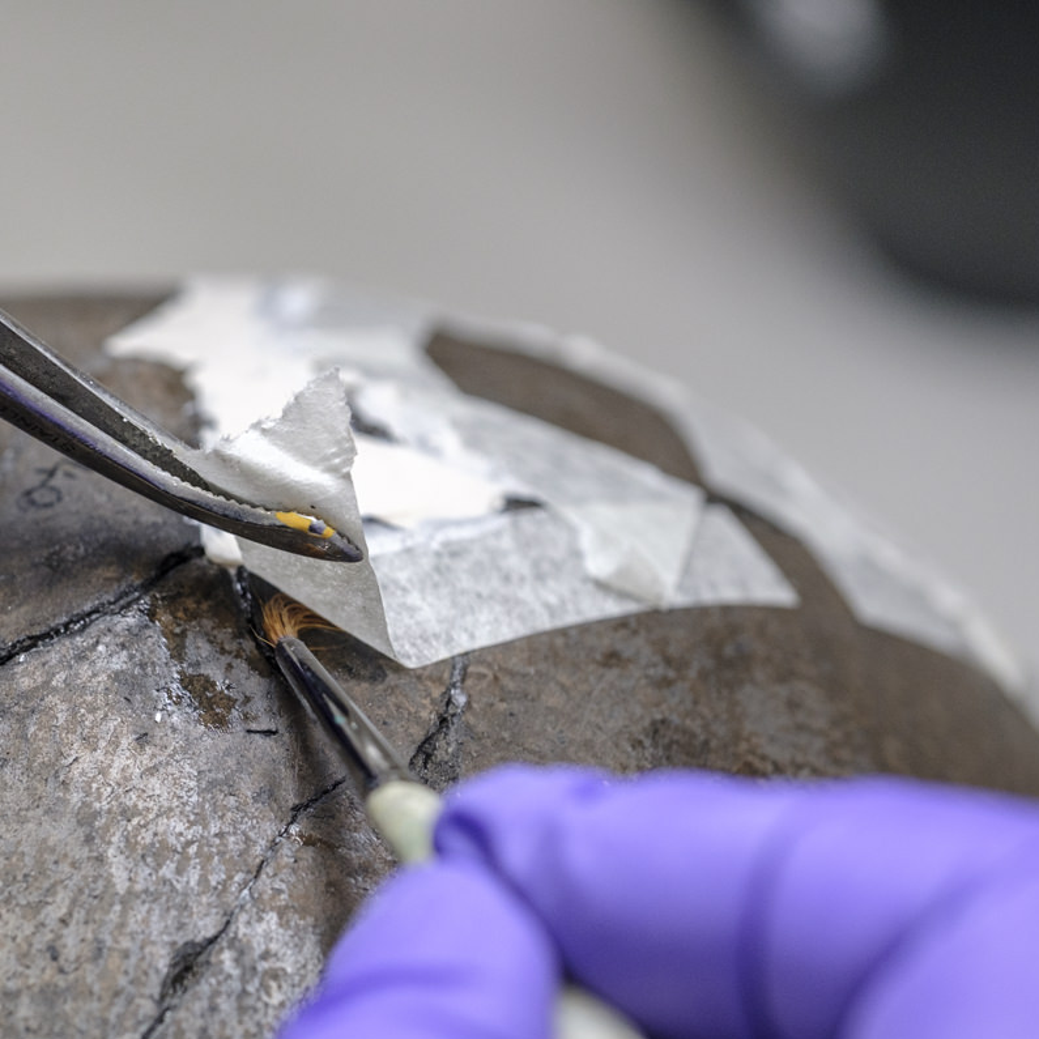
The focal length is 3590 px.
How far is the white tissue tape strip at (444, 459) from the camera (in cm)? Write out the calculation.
Edge pixels: (195, 280), (723, 603)
True span ≈ 6.6 cm
Span in the image = √((723 − 195)² + (603 − 280)²) = 619 px
Distance from the camera = focal length × true span ÷ span in the image = 3590 × 6.6 ÷ 619 = 38.3 cm
